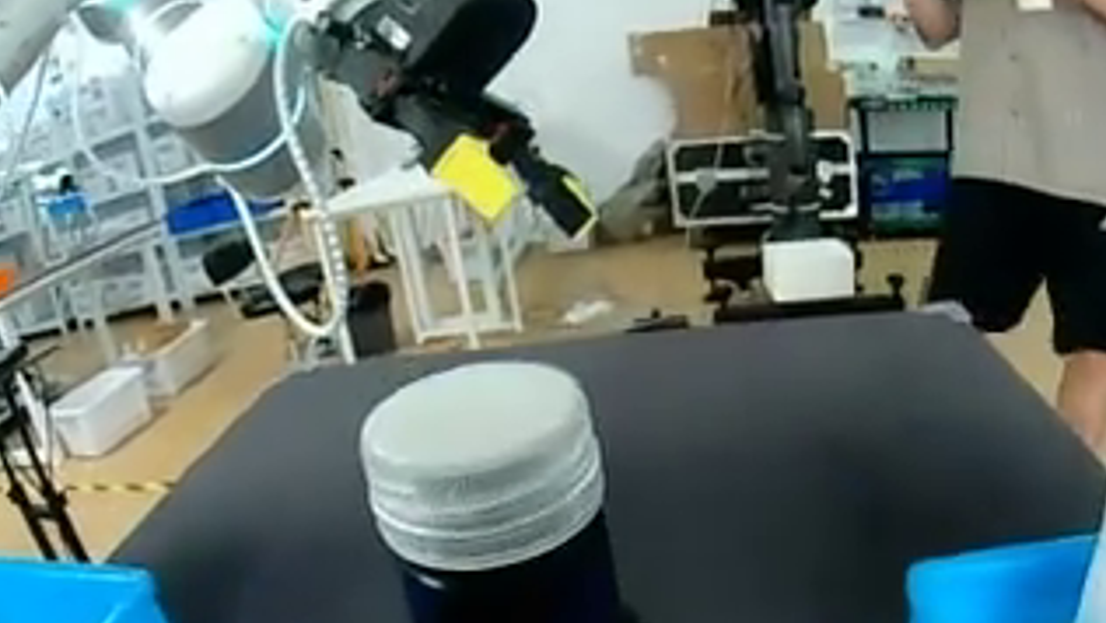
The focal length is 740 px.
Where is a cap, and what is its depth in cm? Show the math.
Position in the image: (477, 460)
Edges: (367, 496), (595, 439)
Apparent size = sqrt((595 - 367)^2 + (496 - 439)^2) = 235 px
Actual size: about 3.8 cm
Distance = focal length * actual size / apparent size = 740 * 3.8 / 235 = 12.0 cm
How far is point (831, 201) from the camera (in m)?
3.50
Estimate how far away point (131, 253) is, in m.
4.21
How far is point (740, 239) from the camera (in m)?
3.54
